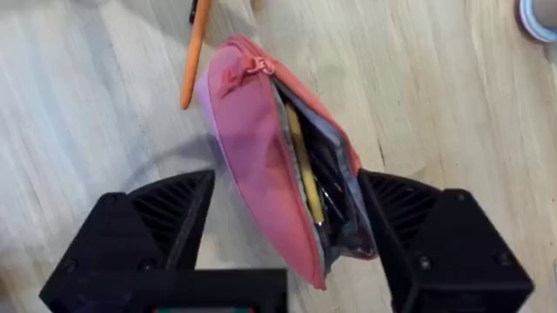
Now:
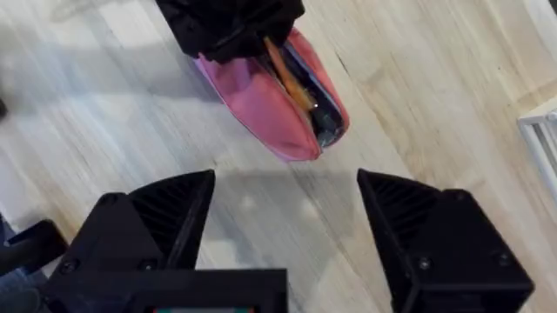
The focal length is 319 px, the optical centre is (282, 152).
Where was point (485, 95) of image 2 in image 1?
[529, 226]
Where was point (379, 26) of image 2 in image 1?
[436, 119]
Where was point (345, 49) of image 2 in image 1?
[389, 136]
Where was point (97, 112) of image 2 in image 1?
[69, 143]
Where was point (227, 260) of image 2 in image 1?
out of view
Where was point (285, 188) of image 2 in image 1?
hidden
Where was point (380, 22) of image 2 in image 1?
[439, 114]
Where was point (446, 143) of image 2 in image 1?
hidden
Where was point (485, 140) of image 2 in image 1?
hidden
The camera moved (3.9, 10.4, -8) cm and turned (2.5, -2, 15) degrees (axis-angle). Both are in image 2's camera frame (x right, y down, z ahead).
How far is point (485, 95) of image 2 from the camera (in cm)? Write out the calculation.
In image 1: (529, 226)
Lens distortion: small
With the camera's turn undone = (529, 226) rotated by (-2.5, 2, -15) degrees = (562, 172)
Shift in x = 562 - 485 = 77 px
Pixels from centre = 562 - 282 = 280 px
Depth = (focal length * move right - pixels from centre * move ahead) / shift = (319 * 3.9 - 280 * (-8)) / 77 = (1244.1 - (-2240)) / 77 = 3484.1 / 77 = 45.2 cm
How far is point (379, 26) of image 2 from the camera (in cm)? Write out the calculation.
In image 1: (436, 119)
Lens distortion: small
With the camera's turn undone = (436, 119) rotated by (-2.5, 2, -15) degrees = (437, 92)
Shift in y = 92 - 26 = 66 px
Pixels from centre = 92 - 152 = -60 px
Depth = (focal length * move down - pixels from centre * move ahead) / shift = (319 * 10.4 - (-60) * (-8)) / 66 = (3317.6 - 480) / 66 = 2837.6 / 66 = 43.0 cm
